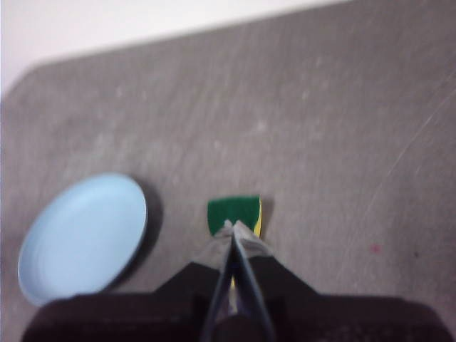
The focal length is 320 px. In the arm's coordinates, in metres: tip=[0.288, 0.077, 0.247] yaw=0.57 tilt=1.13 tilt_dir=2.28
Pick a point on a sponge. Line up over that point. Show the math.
Sponge: pixel (234, 212)
Spot straight below the gripper: below the image
Gap right in the image ≈ -0.054 m
Gap up in the image ≈ 0.149 m
Image right, in the arm's axes = (cos(yaw), sin(yaw)) = (cos(0.57), sin(0.57)) = (0.842, 0.540)
Image up, in the arm's axes = (-sin(yaw), cos(yaw)) = (-0.540, 0.842)
Move = gap right × image right + gap up × image up = -0.054 × (0.842, 0.540) + 0.149 × (-0.540, 0.842) = (-0.126, 0.096) m
New position = tip + move = (0.288, 0.077) + (-0.126, 0.096) = (0.162, 0.173) m
Length of the move = √((-0.126)² + 0.096²) = 0.158 m
Lined up to begin with (within 0.02 m)? 0.158 ≥ 0.02, so no
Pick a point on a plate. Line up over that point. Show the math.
Plate: pixel (81, 237)
Spot straight below the gripper: below the image
Gap right in the image ≈ -0.300 m
Gap up in the image ≈ 0.175 m
Image right, in the arm's axes = (cos(yaw), sin(yaw)) = (cos(0.57), sin(0.57)) = (0.842, 0.540)
Image up, in the arm's axes = (-sin(yaw), cos(yaw)) = (-0.540, 0.842)
Move = gap right × image right + gap up × image up = -0.300 × (0.842, 0.540) + 0.175 × (-0.540, 0.842) = (-0.347, -0.015) m
New position = tip + move = (0.288, 0.077) + (-0.347, -0.015) = (-0.059, 0.062) m
Length of the move = √((-0.347)² + (-0.015)²) = 0.347 m
Lined up to begin with (within 0.02 m)? 0.347 ≥ 0.02, so no
